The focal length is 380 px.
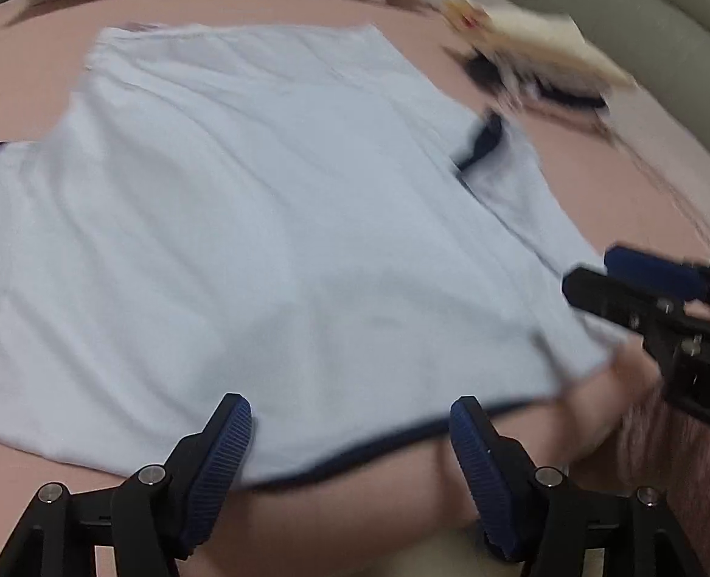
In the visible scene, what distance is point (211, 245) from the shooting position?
0.557 ft

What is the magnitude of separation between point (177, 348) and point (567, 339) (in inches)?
7.85

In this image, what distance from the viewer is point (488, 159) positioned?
0.232 meters

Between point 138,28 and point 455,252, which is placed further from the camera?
point 138,28

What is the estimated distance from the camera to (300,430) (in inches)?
5.22

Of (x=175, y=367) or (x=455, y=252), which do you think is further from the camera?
(x=455, y=252)

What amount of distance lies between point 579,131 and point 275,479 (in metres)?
0.557

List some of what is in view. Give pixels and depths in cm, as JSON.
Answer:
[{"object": "shirt", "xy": [257, 252], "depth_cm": 17.4}, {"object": "pink bed", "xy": [659, 191], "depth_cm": 41.7}]

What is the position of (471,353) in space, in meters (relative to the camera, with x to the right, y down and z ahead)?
(0.055, 0.030, 0.170)

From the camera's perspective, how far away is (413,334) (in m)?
0.169

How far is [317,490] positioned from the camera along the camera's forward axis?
12.6 cm

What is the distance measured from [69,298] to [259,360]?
9.6cm

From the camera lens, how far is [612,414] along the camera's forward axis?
177mm

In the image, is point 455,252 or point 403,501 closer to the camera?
point 403,501

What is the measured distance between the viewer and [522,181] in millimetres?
243

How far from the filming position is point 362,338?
162mm

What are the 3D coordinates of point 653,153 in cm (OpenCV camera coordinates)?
(47.5, -22.1, 43.2)

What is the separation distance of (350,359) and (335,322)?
0.059 feet
